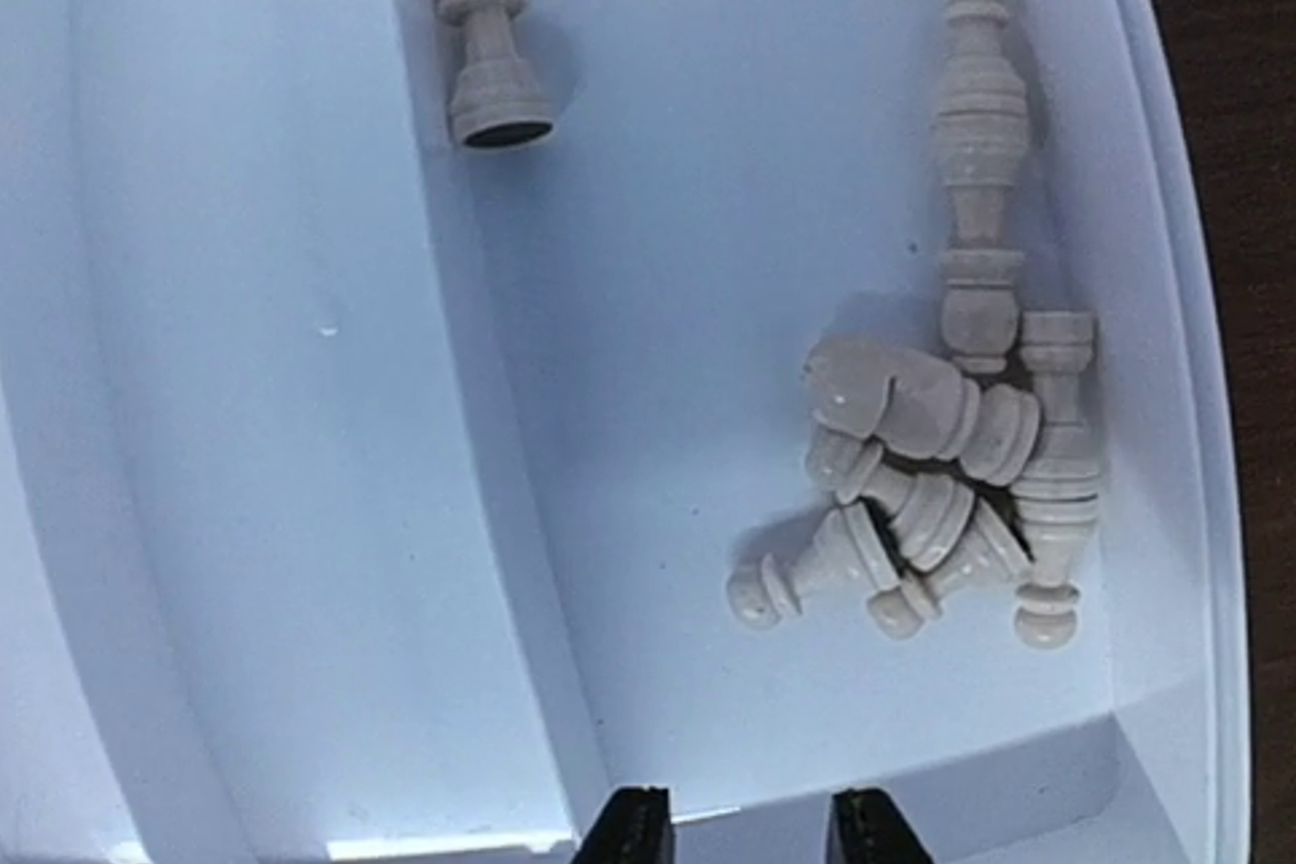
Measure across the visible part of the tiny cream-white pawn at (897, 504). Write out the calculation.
True size ≈ 2.8 cm
Edge pixels: (809, 460), (960, 536)
Size in the image = √((960 − 809)² + (536 − 460)²) = 169 px
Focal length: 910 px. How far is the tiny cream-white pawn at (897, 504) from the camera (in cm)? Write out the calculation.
Depth = focal length × true size / size in the image = 910 × 2.8 / 169 = 15.1 cm
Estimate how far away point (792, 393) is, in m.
0.154
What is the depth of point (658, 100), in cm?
15.0
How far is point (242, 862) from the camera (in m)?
0.146
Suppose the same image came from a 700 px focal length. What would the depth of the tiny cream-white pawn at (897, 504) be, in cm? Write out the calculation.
Depth = focal length × true size / size in the image = 700 × 2.8 / 169 = 11.6 cm
